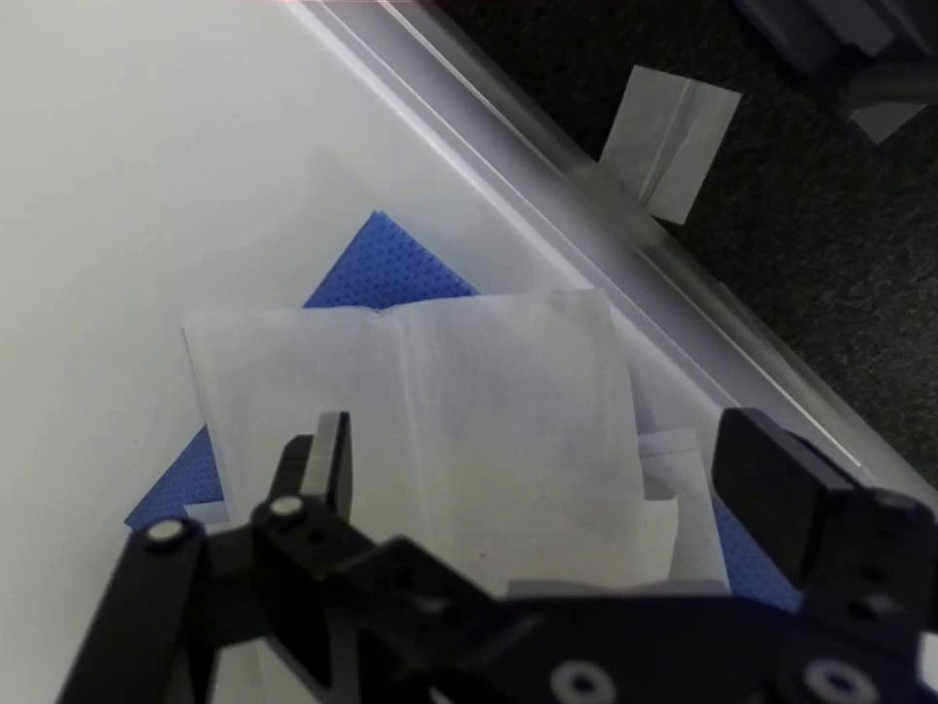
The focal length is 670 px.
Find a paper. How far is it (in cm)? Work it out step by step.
Pixel: (676, 110)
Endpoints: (613, 124), (711, 160)
Span in pixels = sqrt((711 - 613)**2 + (160 - 124)**2) = 104 px
Real span ~ 15.4 cm
Depth = focal length * real span / span in pixels = 670 * 15.4 / 104 = 99.2 cm
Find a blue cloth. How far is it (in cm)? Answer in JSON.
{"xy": [386, 275], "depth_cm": 21.6}
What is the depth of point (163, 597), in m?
0.09
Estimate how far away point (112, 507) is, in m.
0.29
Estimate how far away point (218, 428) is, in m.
0.25
